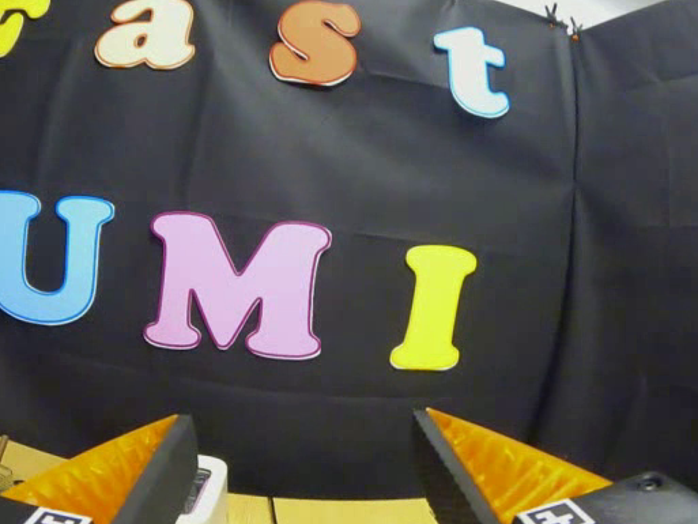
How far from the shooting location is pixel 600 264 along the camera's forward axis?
963mm

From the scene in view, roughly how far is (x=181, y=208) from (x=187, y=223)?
3.8 cm

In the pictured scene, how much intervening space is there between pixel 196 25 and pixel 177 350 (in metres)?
0.837

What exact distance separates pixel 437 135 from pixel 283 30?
46.8cm

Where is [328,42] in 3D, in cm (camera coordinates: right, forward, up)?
(-3.7, 93.5, 59.4)

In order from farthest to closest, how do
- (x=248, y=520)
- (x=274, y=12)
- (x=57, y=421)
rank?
1. (x=274, y=12)
2. (x=57, y=421)
3. (x=248, y=520)

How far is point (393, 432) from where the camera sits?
93.8 centimetres

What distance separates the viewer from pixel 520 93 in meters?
1.035

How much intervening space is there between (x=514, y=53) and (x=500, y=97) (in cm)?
20.5

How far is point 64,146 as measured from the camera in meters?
0.759

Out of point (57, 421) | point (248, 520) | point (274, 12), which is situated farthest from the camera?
point (274, 12)

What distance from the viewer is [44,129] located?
74.0cm

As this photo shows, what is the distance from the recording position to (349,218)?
3.027 feet

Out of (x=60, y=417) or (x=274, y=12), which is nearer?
(x=60, y=417)

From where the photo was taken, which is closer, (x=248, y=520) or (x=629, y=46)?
(x=248, y=520)

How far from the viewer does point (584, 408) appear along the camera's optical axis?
36.35 inches

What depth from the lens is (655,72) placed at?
2.872ft

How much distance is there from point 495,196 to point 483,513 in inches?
39.47

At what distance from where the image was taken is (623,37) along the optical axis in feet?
3.163

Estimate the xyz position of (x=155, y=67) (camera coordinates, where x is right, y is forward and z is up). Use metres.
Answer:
(-0.420, 0.810, 0.483)

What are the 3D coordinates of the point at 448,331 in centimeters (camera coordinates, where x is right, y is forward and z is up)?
(22.5, 96.1, -17.8)

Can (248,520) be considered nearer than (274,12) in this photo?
Yes

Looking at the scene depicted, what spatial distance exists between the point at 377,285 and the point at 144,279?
485 millimetres
